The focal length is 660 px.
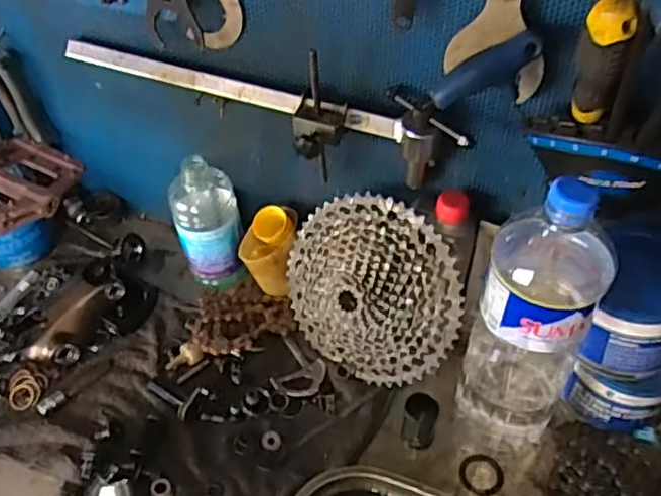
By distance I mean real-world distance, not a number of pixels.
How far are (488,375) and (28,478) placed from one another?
46.8 centimetres

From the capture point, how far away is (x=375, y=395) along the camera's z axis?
0.69 m

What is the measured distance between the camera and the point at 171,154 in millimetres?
768

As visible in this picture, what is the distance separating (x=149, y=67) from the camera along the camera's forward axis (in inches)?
25.93

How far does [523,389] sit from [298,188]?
320mm

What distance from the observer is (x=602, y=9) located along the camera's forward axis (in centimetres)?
41.0

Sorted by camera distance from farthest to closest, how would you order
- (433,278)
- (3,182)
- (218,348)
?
1. (218,348)
2. (433,278)
3. (3,182)

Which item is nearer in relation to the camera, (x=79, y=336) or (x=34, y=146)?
(x=34, y=146)

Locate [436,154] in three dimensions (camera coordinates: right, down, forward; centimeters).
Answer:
(9.9, -8.7, 61.9)

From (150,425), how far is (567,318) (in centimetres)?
41.4

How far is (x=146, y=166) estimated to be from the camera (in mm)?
810

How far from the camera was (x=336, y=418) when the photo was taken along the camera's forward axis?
0.68 metres

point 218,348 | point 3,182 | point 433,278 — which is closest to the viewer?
point 3,182

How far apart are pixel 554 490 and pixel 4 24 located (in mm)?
758

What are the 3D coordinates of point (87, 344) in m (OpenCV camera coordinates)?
(-0.278, 0.110, 0.739)

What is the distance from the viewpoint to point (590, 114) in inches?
19.52

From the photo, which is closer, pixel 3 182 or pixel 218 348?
pixel 3 182

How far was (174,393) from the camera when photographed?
0.69 metres

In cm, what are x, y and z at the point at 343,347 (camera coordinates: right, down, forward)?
(1.3, 10.5, 69.7)

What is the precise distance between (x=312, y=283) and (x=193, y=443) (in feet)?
0.67

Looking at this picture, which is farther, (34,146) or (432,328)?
(432,328)

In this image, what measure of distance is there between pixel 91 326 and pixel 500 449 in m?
0.46

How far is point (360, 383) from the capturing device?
2.302 ft
